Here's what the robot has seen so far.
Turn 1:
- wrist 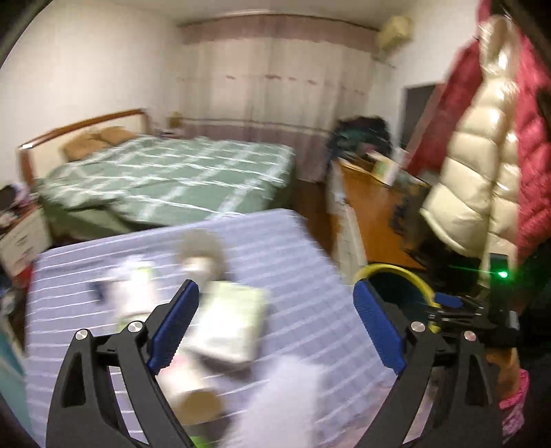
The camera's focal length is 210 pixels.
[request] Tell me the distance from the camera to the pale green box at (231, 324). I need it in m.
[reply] 0.24
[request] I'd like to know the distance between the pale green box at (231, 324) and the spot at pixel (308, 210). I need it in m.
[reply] 2.14
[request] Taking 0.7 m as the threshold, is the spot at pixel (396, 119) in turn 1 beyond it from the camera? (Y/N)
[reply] Y
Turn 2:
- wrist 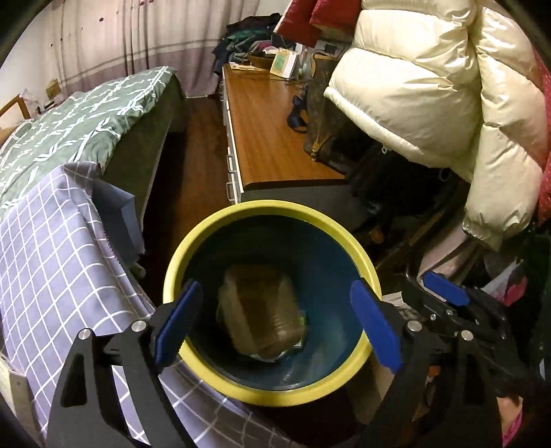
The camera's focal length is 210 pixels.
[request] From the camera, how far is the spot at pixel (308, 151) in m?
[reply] 0.57
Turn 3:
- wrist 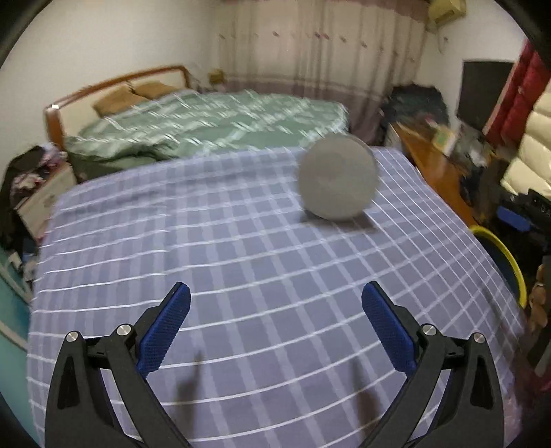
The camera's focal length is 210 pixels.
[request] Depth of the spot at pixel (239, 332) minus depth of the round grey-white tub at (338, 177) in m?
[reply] -0.07
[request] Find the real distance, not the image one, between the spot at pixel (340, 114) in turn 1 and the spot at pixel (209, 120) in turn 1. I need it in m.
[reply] 1.89
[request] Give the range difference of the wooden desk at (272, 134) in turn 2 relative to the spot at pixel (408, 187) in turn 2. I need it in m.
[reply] 0.33
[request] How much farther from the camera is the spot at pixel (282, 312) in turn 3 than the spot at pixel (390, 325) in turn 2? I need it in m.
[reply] 0.08
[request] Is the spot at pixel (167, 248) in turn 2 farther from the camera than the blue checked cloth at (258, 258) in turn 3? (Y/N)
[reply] Y
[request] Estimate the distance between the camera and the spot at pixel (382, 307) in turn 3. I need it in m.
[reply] 0.08
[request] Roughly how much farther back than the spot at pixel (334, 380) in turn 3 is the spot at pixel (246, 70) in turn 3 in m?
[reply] 2.31
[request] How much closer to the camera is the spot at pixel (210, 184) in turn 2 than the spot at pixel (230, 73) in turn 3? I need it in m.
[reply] 1.17
